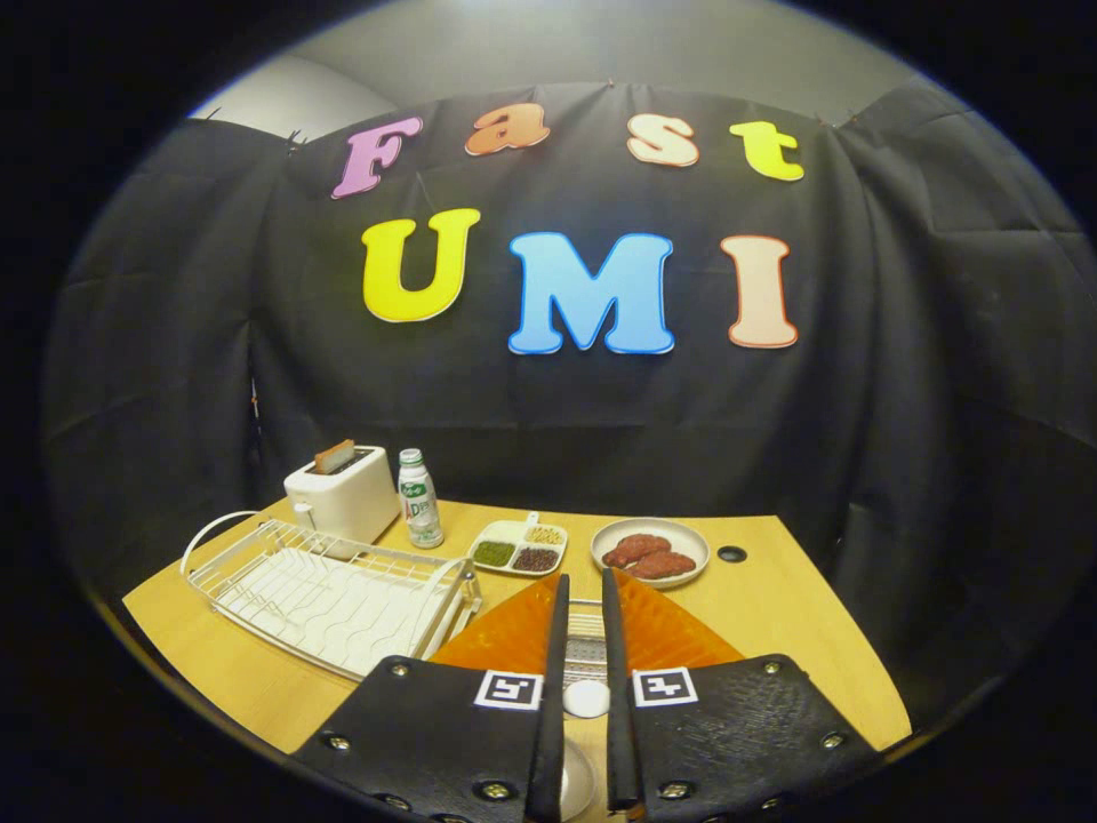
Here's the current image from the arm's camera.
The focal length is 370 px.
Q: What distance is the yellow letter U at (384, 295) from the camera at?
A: 744 mm
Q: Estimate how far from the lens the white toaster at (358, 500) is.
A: 542 mm
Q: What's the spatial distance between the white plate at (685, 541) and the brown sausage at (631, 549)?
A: 109 mm
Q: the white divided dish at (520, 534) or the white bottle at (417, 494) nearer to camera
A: the white bottle
